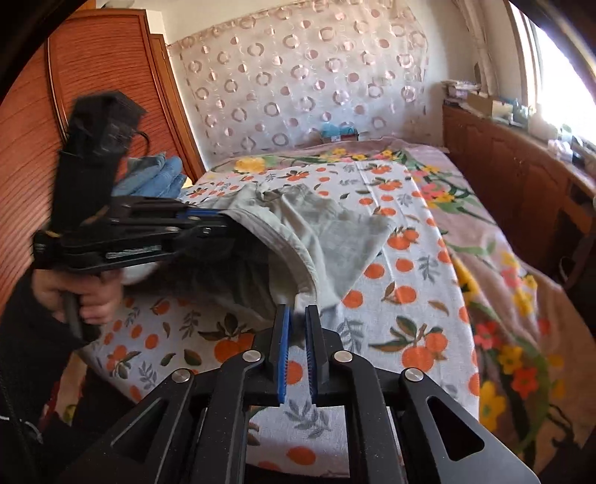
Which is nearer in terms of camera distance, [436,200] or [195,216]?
[195,216]

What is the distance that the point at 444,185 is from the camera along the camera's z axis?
777mm

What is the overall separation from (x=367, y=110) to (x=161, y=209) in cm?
201.3

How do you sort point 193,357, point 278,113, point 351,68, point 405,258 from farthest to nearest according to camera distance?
point 278,113 > point 351,68 > point 405,258 > point 193,357

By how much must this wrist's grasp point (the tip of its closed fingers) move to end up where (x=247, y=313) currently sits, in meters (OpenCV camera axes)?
(-0.048, 0.019, 0.079)

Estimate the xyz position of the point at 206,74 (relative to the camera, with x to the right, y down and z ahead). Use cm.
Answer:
(-83.2, -166.7, 150.1)

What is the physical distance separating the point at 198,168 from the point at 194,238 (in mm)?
1620

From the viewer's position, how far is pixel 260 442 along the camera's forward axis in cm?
11.9

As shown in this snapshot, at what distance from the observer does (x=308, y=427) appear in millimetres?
123

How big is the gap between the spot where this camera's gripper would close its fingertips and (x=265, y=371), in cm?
5.8

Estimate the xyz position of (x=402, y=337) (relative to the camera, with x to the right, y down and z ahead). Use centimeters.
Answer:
(8.4, 6.5, 15.9)

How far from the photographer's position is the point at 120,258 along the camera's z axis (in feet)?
0.323

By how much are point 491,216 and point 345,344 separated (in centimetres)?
152.2

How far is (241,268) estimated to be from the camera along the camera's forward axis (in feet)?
0.789

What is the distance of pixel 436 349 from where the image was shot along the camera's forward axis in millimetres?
142

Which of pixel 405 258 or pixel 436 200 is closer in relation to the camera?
pixel 405 258

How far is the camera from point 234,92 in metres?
1.630

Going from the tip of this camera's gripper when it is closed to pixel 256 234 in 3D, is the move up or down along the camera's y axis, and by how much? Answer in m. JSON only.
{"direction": "up", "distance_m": 0.051}

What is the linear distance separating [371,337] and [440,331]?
0.059m

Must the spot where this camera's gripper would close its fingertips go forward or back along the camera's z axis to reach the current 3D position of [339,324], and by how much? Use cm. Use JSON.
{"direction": "forward", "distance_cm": 5.2}

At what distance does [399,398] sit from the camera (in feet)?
0.200

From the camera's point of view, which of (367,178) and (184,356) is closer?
(184,356)

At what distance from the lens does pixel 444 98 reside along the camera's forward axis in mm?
1339

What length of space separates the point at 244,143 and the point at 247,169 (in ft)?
3.249

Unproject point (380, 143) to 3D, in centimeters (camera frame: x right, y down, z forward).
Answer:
(49.0, -64.7, 115.9)

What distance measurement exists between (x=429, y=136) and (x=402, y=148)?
2.893 feet

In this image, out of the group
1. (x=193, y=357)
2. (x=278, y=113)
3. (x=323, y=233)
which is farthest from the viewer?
(x=278, y=113)
